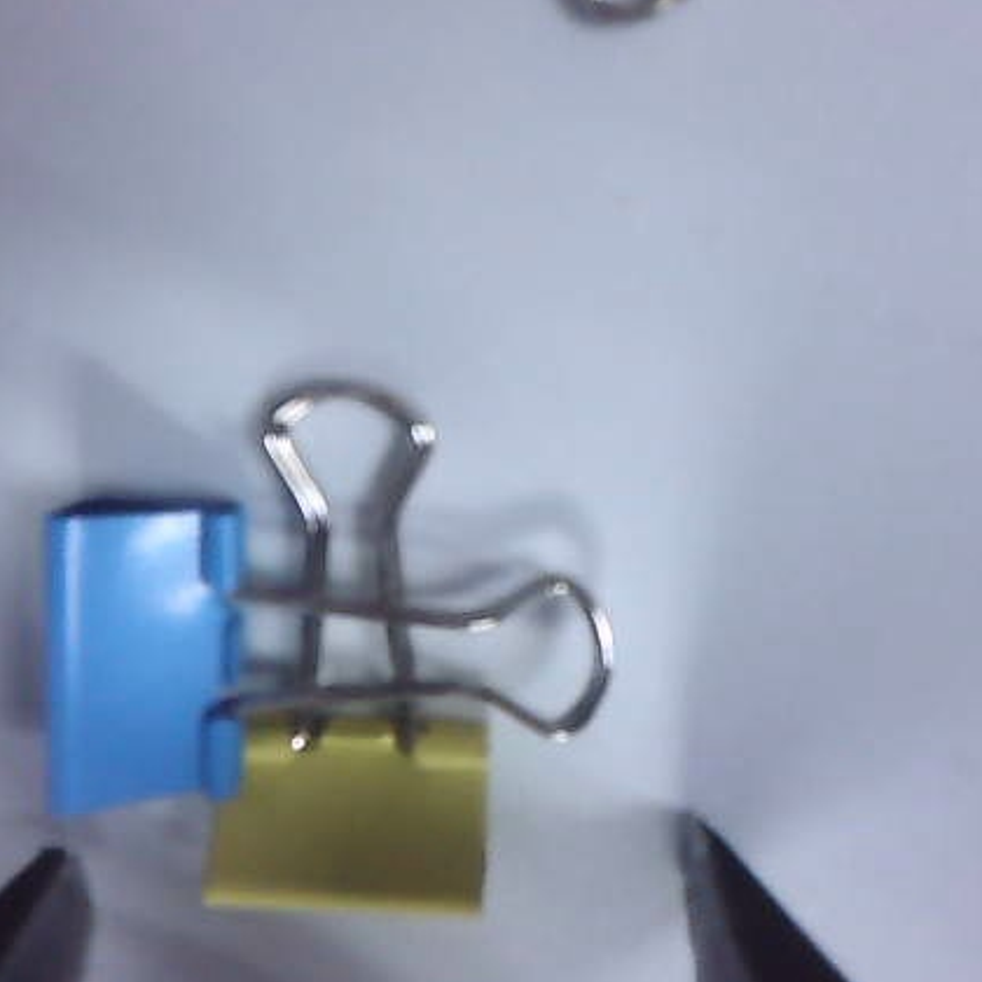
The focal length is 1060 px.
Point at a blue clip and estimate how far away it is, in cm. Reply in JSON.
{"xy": [143, 578], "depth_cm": 9.0}
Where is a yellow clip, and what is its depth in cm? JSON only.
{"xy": [351, 824], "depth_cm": 9.6}
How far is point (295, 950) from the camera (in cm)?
11.1
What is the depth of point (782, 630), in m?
0.096
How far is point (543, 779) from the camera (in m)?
0.103
